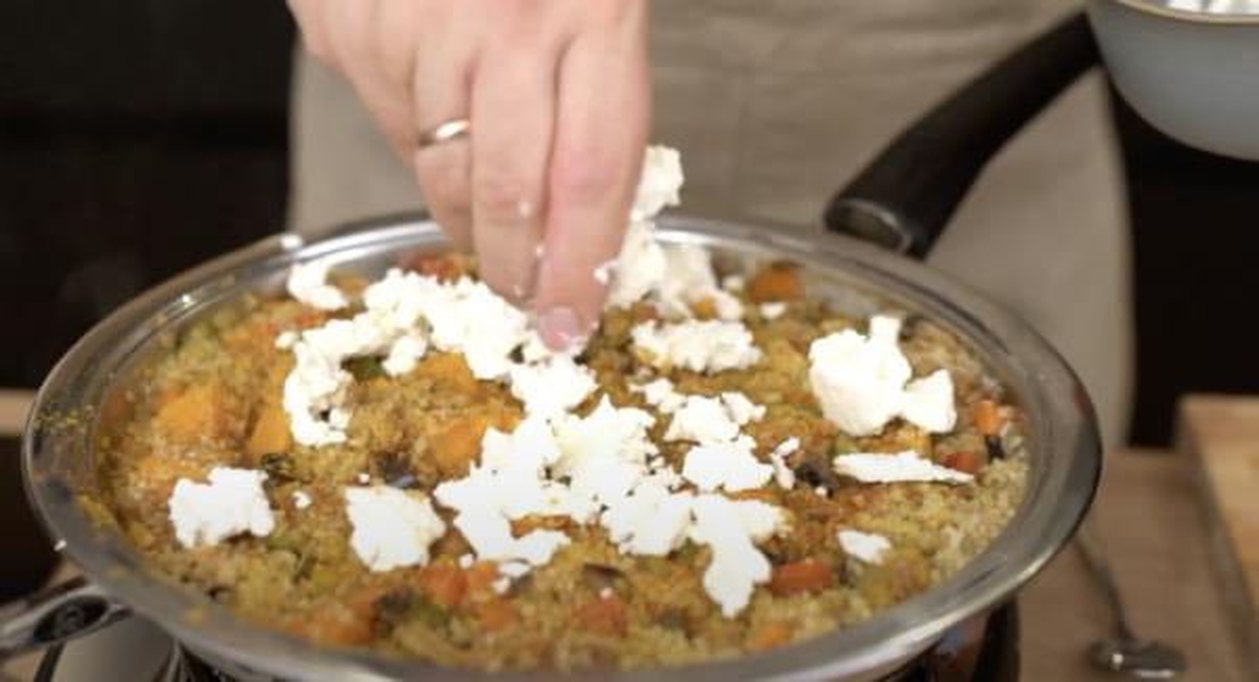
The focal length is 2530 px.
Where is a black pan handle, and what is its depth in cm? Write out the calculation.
Pixel: (957, 143)
Endpoints: (848, 233), (1087, 26)
Size in the image = √((1087 - 848)² + (233 - 26)²) = 316 px
Real size ≈ 9.5 cm
Depth = focal length · real size / size in the image = 2530 · 9.5 / 316 = 76.1 cm
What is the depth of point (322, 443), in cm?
68.0
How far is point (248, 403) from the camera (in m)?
0.701
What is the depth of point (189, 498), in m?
0.646
